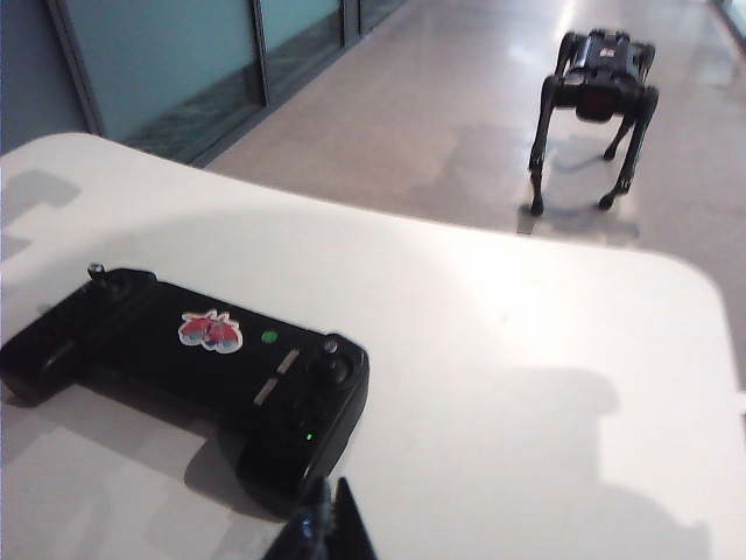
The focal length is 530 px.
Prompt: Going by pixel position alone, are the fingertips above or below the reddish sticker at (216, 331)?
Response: below

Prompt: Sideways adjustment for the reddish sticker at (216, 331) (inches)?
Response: left 4.0

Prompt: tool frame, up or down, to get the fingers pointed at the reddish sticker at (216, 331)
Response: down

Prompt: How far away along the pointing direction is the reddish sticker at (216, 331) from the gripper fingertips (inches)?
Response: 8.4

